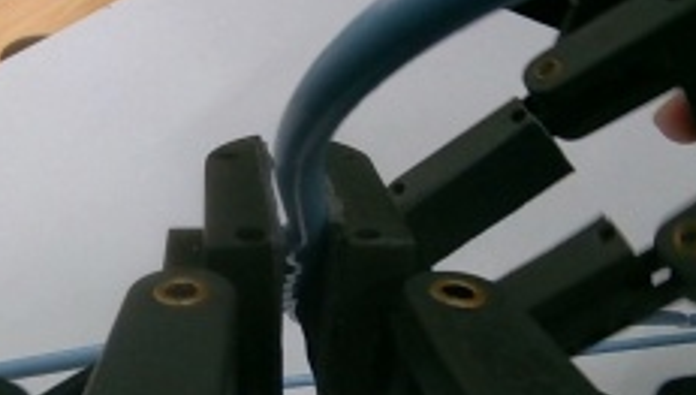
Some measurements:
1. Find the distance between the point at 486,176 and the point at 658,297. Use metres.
Straight line: 0.039 metres.
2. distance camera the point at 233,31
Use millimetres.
It's about 439 millimetres away.
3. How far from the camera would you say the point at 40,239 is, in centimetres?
29.6 centimetres, roughly.
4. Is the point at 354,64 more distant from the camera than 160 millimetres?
no
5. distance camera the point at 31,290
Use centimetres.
Depth: 27.6 centimetres.
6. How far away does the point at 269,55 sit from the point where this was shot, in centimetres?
Looks like 42.6 centimetres.
